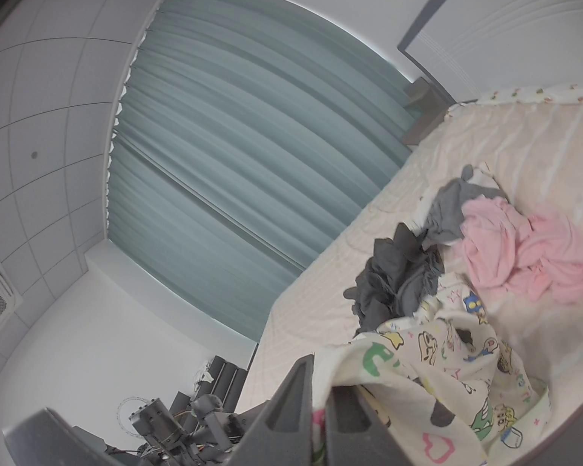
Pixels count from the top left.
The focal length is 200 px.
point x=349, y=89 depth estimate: 1.160 meters
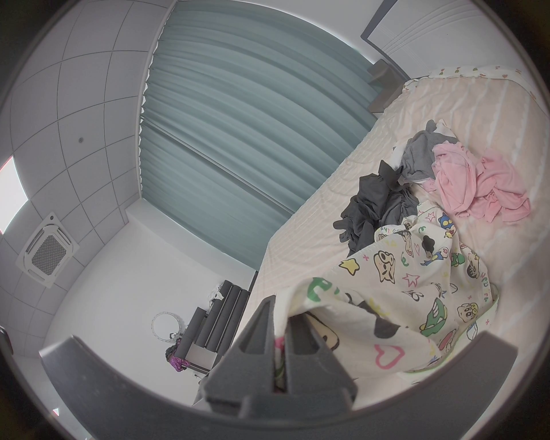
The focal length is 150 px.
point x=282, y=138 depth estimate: 1.305 meters
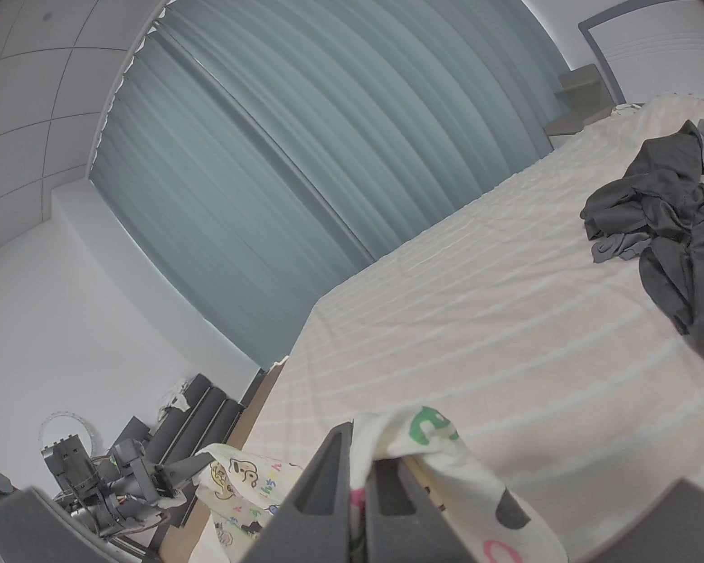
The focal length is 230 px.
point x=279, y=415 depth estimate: 0.614 meters
